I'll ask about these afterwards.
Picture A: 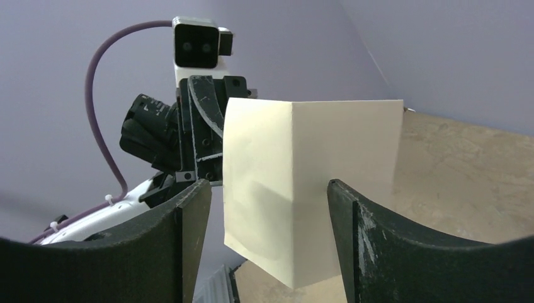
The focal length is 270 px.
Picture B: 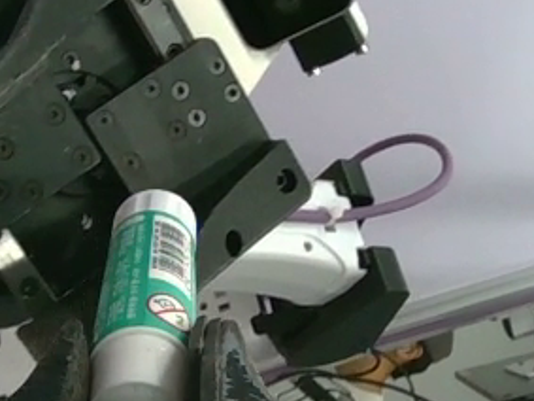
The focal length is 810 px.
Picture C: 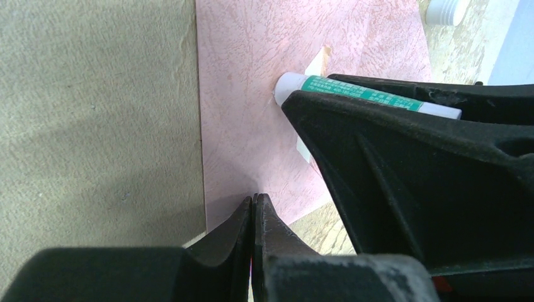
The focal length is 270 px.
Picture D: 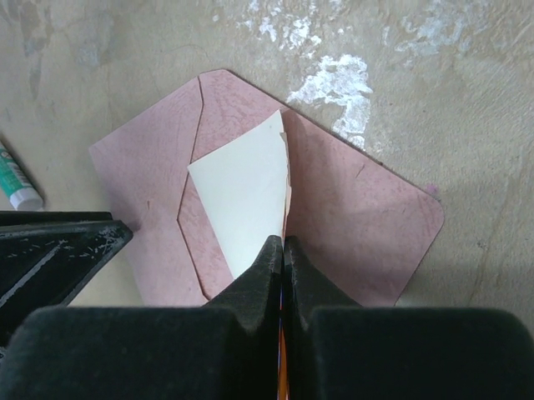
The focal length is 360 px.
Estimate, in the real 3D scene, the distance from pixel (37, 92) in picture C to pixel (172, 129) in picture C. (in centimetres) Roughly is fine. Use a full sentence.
Between pixel (37, 92) in picture C and pixel (172, 129) in picture C, the distance is 4 centimetres.
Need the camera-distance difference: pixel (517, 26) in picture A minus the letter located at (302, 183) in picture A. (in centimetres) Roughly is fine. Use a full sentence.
The front-to-back separation from the letter located at (302, 183) in picture A back to pixel (517, 26) in picture A is 26 centimetres.
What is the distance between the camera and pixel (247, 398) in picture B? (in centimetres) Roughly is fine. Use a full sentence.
The camera is separated from pixel (247, 398) in picture B by 10 centimetres.
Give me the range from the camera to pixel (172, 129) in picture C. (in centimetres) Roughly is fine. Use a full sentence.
Pixel (172, 129) in picture C has a depth from the camera of 11 centimetres.
